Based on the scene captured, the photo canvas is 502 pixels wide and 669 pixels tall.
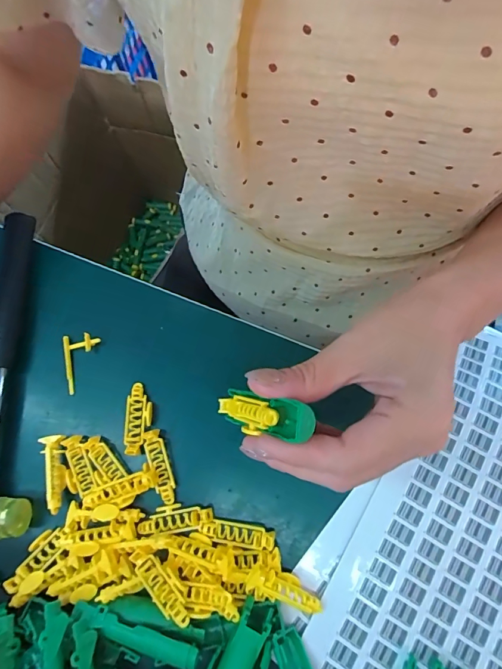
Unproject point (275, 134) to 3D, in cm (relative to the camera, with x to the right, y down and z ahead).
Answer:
(1.2, -10.0, 19.4)

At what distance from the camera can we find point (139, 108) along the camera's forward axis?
783mm

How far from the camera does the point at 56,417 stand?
283mm

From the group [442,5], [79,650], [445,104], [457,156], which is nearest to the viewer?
[442,5]

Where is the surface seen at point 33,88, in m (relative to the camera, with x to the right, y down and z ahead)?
(-0.152, -0.172, 0.272)

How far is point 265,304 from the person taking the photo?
1.184 ft

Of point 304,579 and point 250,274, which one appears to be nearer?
point 304,579

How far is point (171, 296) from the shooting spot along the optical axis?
304 millimetres

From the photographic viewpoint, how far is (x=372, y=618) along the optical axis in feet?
0.774

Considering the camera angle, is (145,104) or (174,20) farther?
(145,104)

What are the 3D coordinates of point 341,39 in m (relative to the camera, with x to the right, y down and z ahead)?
(0.033, -0.107, 0.141)

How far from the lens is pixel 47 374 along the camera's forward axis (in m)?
0.292

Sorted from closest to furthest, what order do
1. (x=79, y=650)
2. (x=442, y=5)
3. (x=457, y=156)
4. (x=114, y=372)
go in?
(x=442, y=5)
(x=457, y=156)
(x=79, y=650)
(x=114, y=372)

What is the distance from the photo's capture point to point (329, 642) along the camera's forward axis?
23.4 cm

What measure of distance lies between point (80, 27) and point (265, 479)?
0.976 ft

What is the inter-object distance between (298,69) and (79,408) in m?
0.251

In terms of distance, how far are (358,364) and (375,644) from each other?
0.178 m

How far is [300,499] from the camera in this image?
0.863 feet

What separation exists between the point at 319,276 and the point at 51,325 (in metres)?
0.214

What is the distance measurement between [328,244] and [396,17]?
14.3 cm

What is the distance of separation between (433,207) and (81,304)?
0.255m

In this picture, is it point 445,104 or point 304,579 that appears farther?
point 304,579

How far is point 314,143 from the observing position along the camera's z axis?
0.198 meters
